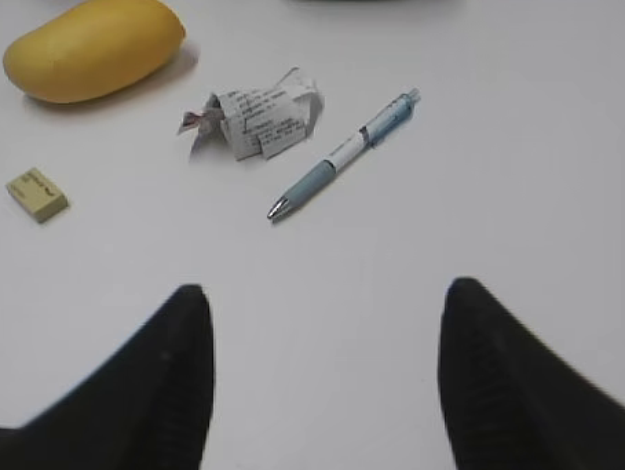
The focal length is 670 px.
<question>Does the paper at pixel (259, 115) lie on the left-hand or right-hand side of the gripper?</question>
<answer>Left</answer>
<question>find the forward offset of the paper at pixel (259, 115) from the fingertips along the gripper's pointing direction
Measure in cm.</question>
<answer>Around 30.3 cm</answer>
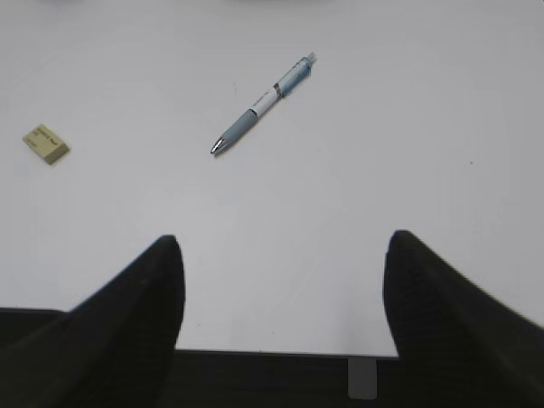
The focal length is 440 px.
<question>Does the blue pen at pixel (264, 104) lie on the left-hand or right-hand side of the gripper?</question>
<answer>Left</answer>
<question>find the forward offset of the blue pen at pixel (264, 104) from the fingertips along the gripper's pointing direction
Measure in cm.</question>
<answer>Around 28.9 cm</answer>
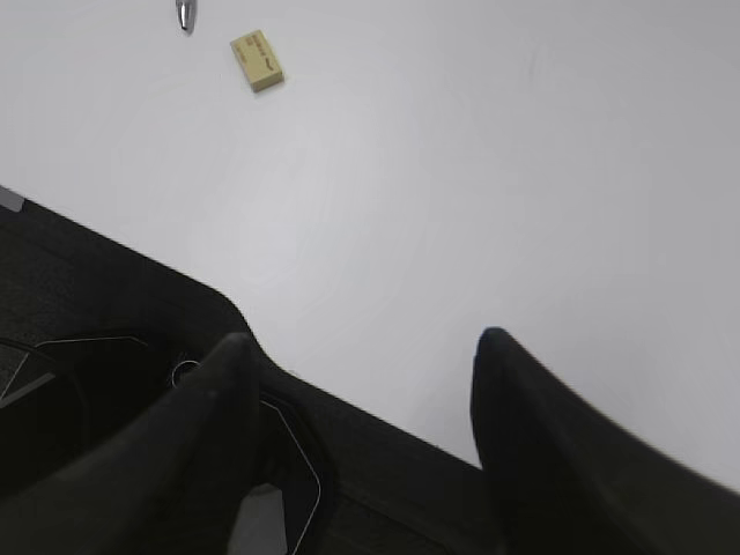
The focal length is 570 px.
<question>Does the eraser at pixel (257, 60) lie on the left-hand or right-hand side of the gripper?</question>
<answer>Left</answer>
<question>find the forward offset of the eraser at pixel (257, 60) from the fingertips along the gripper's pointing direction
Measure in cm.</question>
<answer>Around 26.7 cm</answer>
